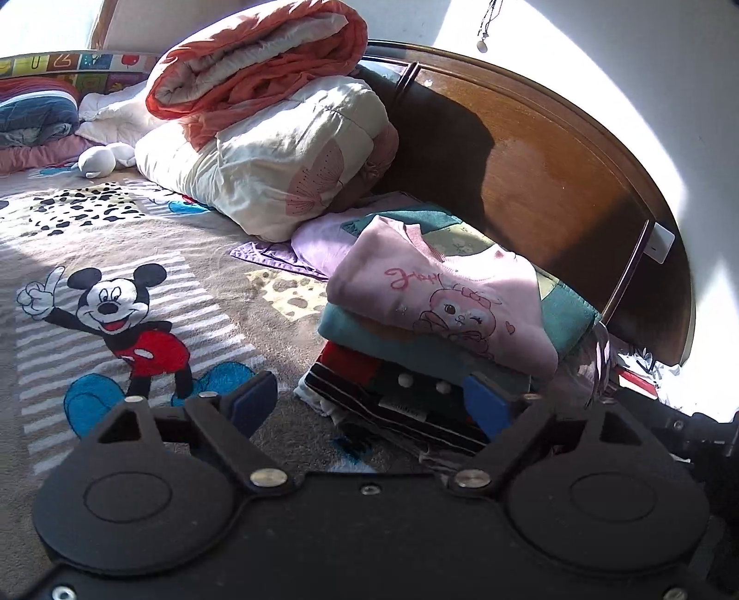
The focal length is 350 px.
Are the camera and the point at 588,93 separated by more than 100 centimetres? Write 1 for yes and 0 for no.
0
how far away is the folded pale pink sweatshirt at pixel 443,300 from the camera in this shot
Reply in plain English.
Approximately 26.8 centimetres.
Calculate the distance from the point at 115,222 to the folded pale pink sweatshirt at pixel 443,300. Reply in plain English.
Roughly 62.5 centimetres in a straight line.
